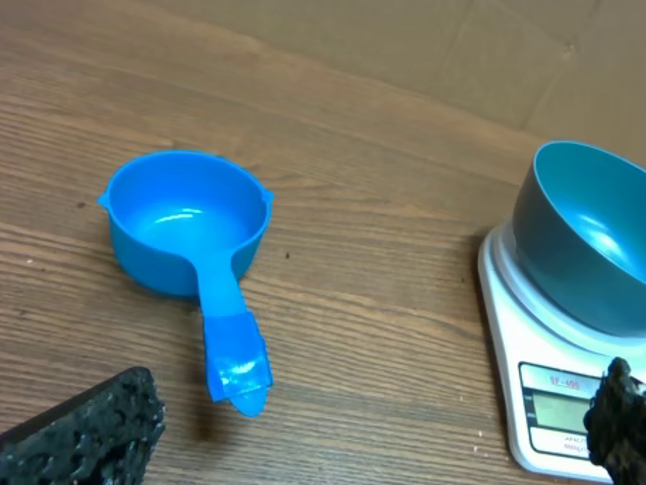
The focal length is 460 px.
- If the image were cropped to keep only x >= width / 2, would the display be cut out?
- no
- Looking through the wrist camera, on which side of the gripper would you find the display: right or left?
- right
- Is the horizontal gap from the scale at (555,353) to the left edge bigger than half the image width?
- yes
